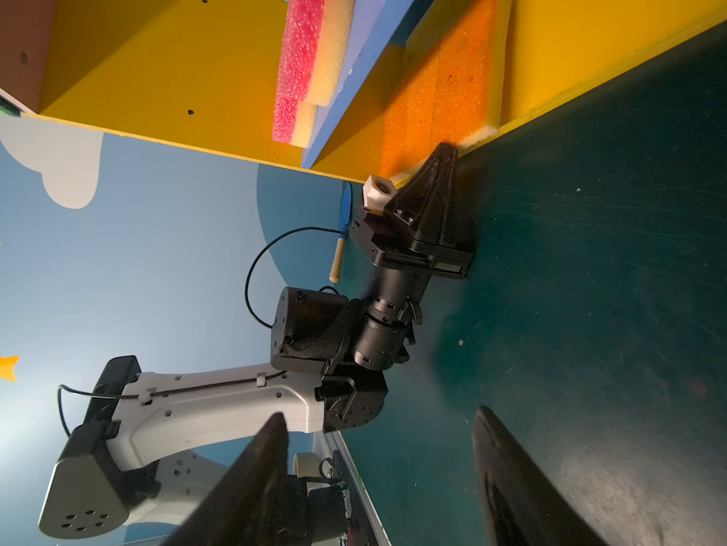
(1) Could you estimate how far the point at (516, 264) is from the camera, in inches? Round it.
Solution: 9
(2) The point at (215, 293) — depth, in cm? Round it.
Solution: 74
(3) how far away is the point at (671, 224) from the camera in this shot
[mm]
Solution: 145
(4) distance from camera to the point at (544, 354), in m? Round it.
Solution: 0.21
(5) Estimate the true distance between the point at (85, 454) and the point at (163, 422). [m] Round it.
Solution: 0.05
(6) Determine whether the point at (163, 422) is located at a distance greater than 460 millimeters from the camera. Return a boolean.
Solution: false
